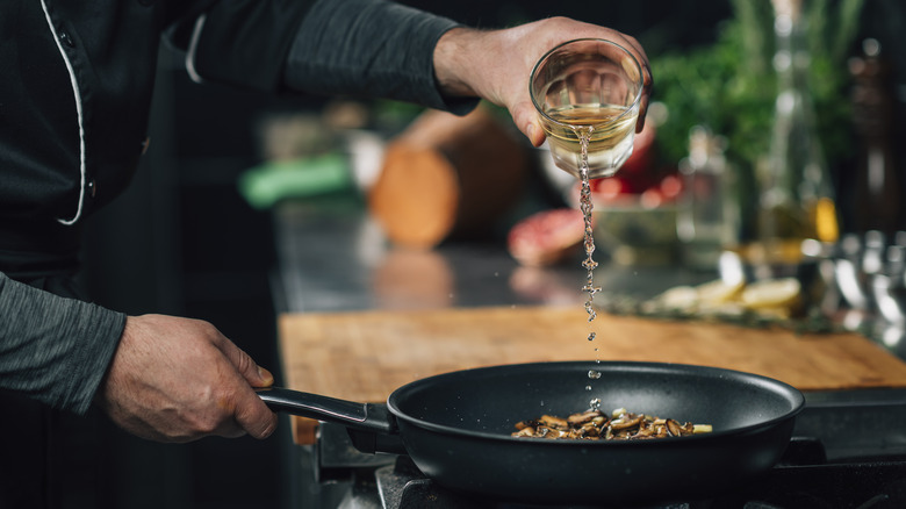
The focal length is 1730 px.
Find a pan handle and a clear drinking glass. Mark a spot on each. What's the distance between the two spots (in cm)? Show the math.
Pan handle: pixel (340, 411), depth ≈ 109.6 cm
Clear drinking glass: pixel (588, 102), depth ≈ 122.8 cm
Offset in the image plane ≈ 26.7 cm
Depth offset = 122.8 - 109.6 = 13.2 cm
Total distance = sqrt(offset in the image plane^2 + depth offset^2) = sqrt(26.7^2 + 13.2^2) = 29.8 cm
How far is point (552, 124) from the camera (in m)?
1.205
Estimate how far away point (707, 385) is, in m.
1.157
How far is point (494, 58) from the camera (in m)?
1.287
